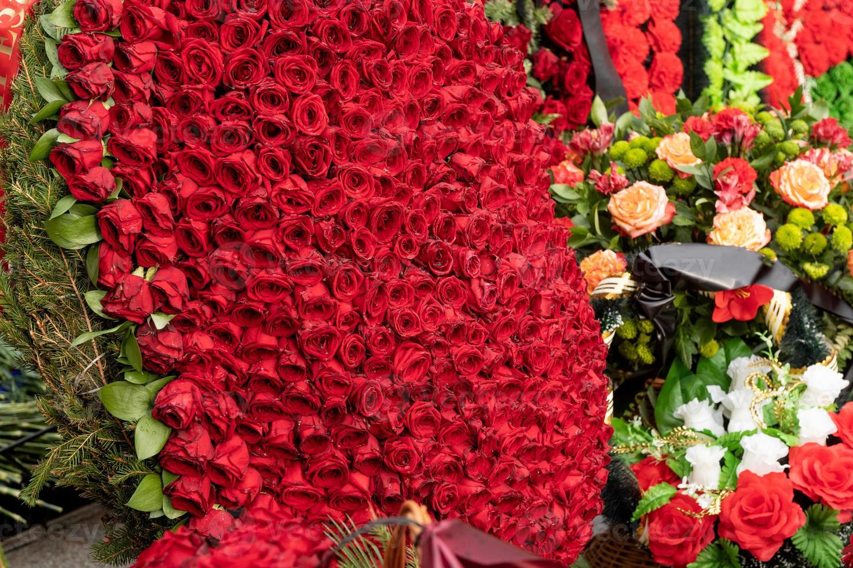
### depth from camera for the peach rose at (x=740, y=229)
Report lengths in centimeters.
Relative to the camera, the peach rose at (x=740, y=229) sits at a depth of 149 cm.

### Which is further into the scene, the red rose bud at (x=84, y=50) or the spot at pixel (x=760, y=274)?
Of the red rose bud at (x=84, y=50) and the spot at pixel (x=760, y=274), the camera is farther from the spot at pixel (x=760, y=274).

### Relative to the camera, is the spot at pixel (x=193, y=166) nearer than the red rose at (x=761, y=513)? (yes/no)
yes

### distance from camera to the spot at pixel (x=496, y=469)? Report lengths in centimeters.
The estimated depth of the spot at pixel (x=496, y=469) from the camera is 110 cm.

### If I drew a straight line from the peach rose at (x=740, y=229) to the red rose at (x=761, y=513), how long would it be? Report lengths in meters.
In the real scene, the peach rose at (x=740, y=229) and the red rose at (x=761, y=513) are separated by 0.38 m, point to point.

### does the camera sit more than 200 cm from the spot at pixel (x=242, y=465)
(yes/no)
no

